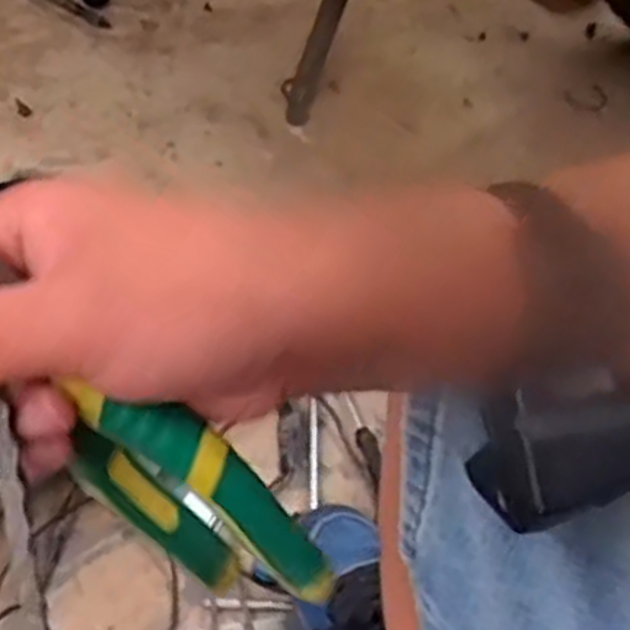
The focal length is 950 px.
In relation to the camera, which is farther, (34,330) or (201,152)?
(201,152)

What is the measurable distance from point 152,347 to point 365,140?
1143 mm

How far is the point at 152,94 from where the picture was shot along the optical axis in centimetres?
120.2

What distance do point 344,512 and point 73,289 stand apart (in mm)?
637

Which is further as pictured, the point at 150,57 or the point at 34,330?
the point at 150,57

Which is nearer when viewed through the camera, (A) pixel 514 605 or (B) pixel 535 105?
(A) pixel 514 605

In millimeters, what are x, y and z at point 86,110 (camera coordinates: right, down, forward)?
(-281, -252, 1134)

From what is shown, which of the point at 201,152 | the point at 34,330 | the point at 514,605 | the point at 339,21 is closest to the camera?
the point at 34,330

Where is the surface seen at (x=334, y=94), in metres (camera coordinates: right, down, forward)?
(0.027, -0.319, 1.361)

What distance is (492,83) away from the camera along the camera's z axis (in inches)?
59.04

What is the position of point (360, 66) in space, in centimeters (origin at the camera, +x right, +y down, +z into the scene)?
(6.6, -36.8, 139.9)

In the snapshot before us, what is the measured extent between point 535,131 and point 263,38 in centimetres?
43.9

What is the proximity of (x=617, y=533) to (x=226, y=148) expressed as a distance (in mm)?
921

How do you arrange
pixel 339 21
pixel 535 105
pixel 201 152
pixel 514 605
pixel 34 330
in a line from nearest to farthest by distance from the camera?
pixel 34 330 → pixel 514 605 → pixel 201 152 → pixel 339 21 → pixel 535 105

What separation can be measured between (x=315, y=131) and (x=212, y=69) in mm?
167

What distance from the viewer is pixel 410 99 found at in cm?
142.4

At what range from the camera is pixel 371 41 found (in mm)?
1428

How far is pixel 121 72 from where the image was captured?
1.228 metres

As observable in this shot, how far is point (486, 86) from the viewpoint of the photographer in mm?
1485

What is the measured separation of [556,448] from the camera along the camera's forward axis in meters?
0.298

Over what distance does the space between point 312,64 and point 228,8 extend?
0.203 m

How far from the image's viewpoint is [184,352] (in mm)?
248

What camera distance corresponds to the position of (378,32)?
1.449 m
